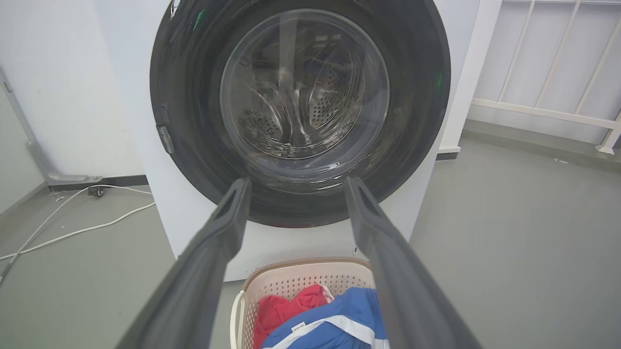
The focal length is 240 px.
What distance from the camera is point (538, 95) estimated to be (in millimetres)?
1432

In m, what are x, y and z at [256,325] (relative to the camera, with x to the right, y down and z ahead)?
(-0.107, 0.327, 0.487)

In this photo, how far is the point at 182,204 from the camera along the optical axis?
0.478 m

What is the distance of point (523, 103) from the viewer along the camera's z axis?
4.907 feet

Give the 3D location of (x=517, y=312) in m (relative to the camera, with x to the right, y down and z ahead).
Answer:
(0.527, 0.364, 0.568)

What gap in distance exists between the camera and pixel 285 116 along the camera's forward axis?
47.3 centimetres

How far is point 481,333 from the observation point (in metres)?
0.519

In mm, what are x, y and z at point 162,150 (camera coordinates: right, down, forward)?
(-257, -31, 416)

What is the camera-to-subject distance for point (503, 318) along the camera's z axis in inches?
21.90

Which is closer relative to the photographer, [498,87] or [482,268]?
[482,268]

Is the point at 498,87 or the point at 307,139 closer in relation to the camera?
the point at 307,139

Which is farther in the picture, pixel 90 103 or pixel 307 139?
pixel 90 103

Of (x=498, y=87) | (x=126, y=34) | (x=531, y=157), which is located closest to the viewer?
(x=126, y=34)

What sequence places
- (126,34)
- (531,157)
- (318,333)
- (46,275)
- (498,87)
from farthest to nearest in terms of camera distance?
(498,87)
(531,157)
(46,275)
(318,333)
(126,34)

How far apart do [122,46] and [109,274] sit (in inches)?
25.95

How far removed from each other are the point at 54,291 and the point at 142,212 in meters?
0.348

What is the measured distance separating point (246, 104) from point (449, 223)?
2.688 ft

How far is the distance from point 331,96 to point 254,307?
1.533 ft

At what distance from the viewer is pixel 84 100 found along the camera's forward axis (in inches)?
33.86

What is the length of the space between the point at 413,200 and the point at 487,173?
86.6cm

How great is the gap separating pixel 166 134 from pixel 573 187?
1615mm

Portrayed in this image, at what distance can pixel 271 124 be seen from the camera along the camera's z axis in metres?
0.476

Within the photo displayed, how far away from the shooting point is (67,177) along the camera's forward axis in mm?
975
